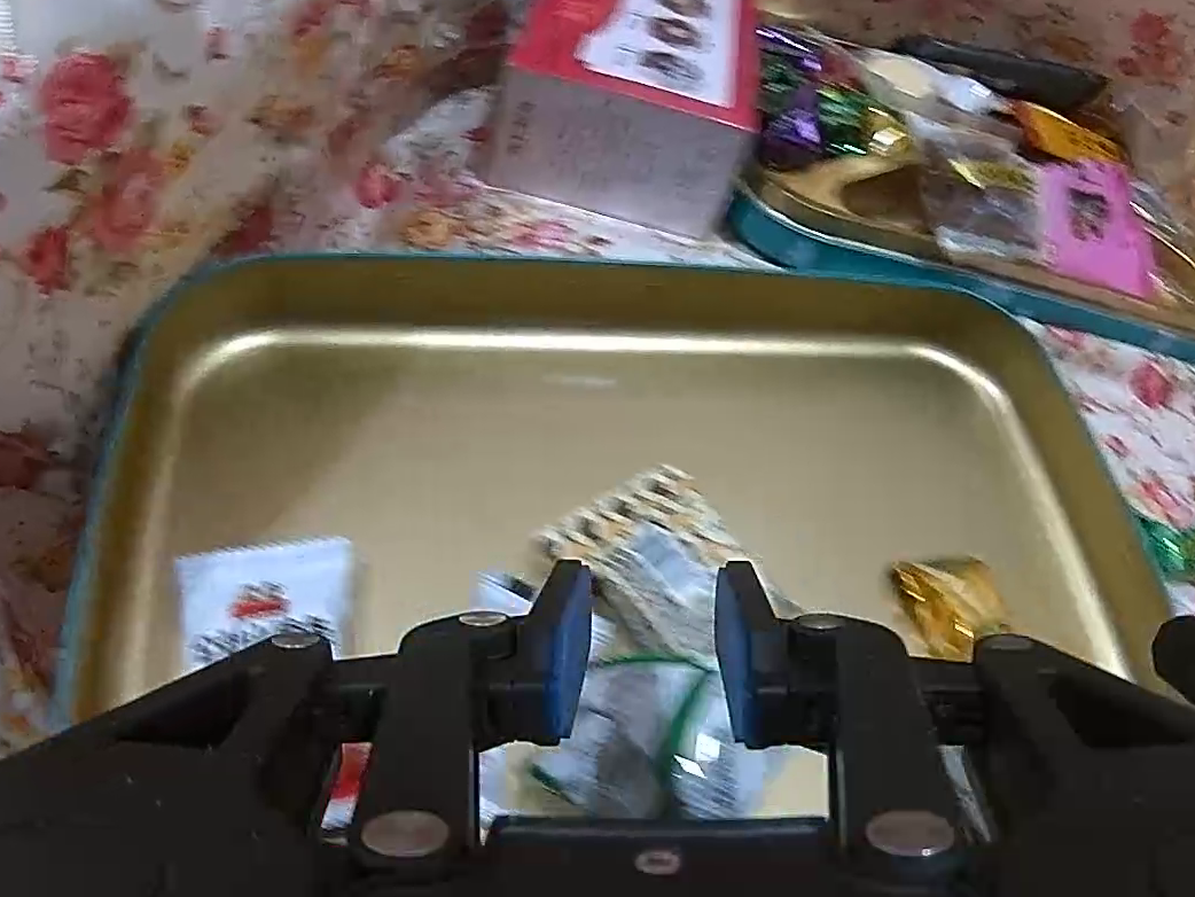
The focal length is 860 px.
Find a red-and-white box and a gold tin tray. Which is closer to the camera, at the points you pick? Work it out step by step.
Red-and-white box: pixel (630, 86), depth ≈ 31.0 cm
Gold tin tray: pixel (420, 407), depth ≈ 26.4 cm
Compare the depths: 26.4 < 31.0
Closer to the camera: gold tin tray
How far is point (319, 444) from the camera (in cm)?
24.5
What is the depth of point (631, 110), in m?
0.312
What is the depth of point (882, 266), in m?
0.342
